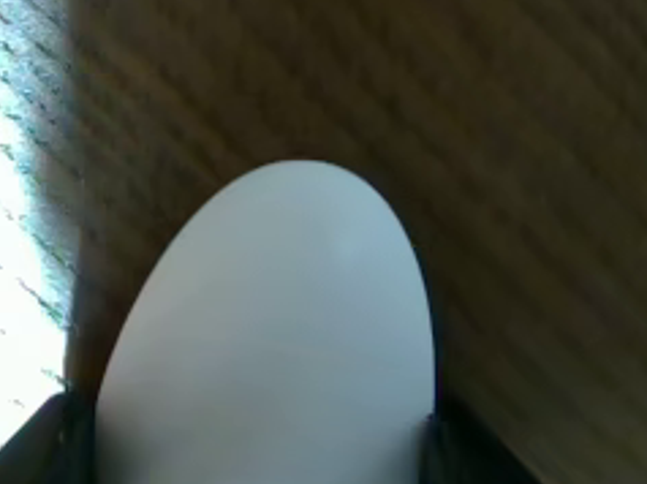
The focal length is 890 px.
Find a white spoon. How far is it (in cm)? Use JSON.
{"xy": [270, 382], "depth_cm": 8.4}
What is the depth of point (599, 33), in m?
0.08
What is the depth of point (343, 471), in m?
0.09
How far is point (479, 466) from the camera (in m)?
0.07
